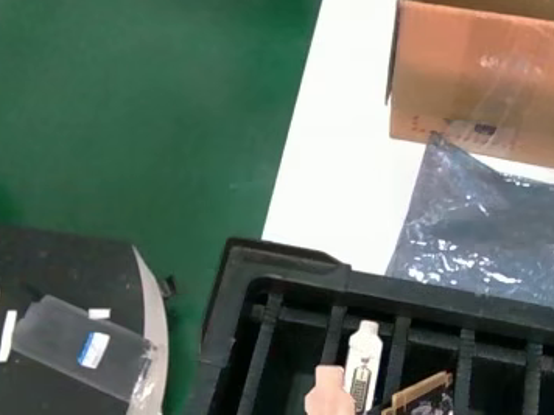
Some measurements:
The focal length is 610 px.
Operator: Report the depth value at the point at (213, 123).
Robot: The range from the camera to the point at (213, 123) is 153 cm.
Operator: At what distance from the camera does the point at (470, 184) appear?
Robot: The camera is separated from the point at (470, 184) by 53 cm.
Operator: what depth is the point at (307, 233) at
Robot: The point at (307, 233) has a depth from the camera of 54 cm.
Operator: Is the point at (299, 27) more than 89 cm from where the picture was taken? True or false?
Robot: True.
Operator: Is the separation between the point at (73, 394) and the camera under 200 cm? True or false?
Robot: True.
